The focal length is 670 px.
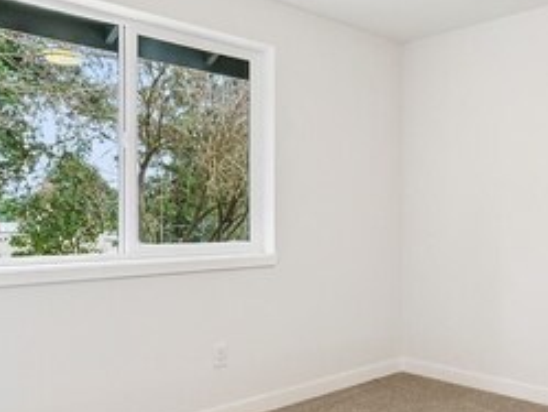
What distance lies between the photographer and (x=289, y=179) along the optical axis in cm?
397

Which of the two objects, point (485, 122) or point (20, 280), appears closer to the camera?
point (20, 280)

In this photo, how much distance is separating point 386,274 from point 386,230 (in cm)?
30

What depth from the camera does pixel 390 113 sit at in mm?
4506

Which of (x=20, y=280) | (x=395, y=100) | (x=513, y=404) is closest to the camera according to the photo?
(x=20, y=280)

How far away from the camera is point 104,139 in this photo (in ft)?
11.3

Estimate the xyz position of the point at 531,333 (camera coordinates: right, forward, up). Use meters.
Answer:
(1.50, 3.68, -0.75)

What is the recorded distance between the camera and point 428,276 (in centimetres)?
436

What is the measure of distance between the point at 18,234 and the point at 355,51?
88.3 inches

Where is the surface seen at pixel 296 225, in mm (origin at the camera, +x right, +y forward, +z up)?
(154, 3999, -118)

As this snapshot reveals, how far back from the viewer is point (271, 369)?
3.84 meters

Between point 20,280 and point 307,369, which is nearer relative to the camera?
point 20,280

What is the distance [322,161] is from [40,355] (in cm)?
186

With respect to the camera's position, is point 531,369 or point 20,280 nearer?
point 20,280

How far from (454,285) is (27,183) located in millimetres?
2461

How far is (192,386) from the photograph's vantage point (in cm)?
353

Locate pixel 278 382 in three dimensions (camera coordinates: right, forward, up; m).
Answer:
(0.05, 3.86, -1.00)

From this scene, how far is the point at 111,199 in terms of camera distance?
346 cm

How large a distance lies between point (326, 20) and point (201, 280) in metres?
1.76

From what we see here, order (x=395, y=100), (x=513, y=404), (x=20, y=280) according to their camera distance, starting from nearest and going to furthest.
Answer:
(x=20, y=280)
(x=513, y=404)
(x=395, y=100)

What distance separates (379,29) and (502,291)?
1.85 m

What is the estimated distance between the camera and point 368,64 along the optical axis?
14.4 ft

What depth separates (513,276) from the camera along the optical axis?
379cm
